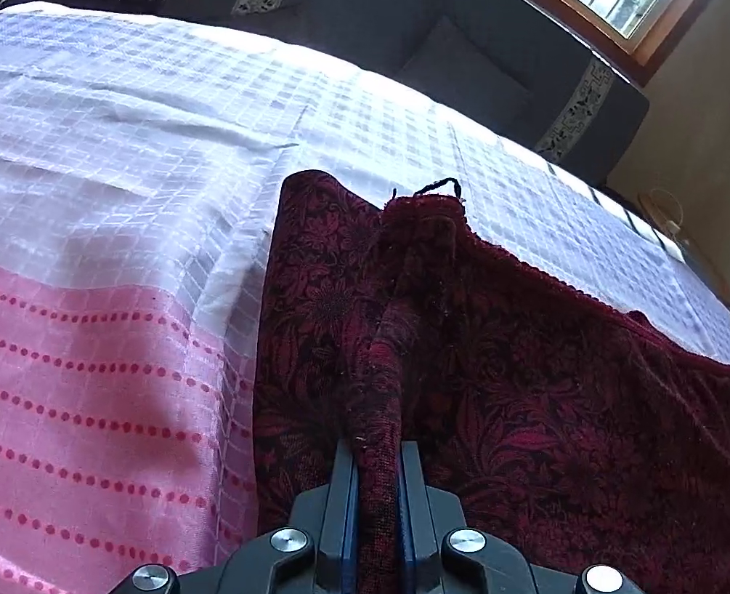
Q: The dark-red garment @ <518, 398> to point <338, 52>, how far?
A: 119.8 cm
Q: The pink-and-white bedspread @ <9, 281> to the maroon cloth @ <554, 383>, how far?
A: 23.3 cm
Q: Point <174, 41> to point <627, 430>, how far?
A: 49.2 cm
